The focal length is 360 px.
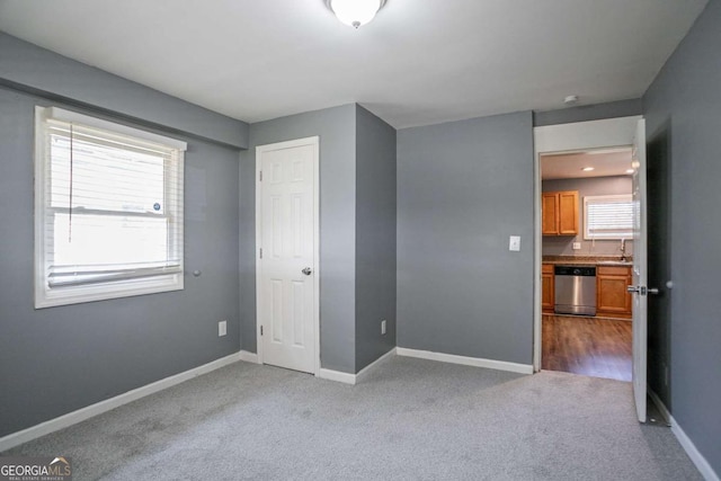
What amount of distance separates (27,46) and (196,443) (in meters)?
2.53

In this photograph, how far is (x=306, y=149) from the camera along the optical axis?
3348mm

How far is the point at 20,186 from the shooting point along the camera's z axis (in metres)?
2.19

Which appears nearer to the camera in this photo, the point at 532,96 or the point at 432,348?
the point at 532,96

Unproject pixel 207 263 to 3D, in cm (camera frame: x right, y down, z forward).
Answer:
(-143, 21, 342)

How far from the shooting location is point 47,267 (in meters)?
2.32

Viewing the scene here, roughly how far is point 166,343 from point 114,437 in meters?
0.86

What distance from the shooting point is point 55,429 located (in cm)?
231

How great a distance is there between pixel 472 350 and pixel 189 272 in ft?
9.05

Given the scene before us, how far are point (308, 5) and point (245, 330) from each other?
9.81 feet

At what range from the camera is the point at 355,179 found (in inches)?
124

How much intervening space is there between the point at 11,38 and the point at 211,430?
258 cm

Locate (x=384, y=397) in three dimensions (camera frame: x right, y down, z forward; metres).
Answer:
(0.19, 1.22, 2.84)

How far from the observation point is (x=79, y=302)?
245 cm

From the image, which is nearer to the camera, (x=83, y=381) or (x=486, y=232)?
(x=83, y=381)

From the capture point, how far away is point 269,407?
2.66 metres

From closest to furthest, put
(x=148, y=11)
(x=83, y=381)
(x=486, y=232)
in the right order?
(x=148, y=11) → (x=83, y=381) → (x=486, y=232)

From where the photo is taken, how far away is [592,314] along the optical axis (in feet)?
18.7

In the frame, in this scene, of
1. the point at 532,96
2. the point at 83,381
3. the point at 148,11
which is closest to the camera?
the point at 148,11

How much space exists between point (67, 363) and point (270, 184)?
2.07 meters

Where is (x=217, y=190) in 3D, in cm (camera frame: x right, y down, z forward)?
(-138, -48, 352)

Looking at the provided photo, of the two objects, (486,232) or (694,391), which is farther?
(486,232)

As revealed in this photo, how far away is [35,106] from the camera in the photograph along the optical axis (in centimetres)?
226
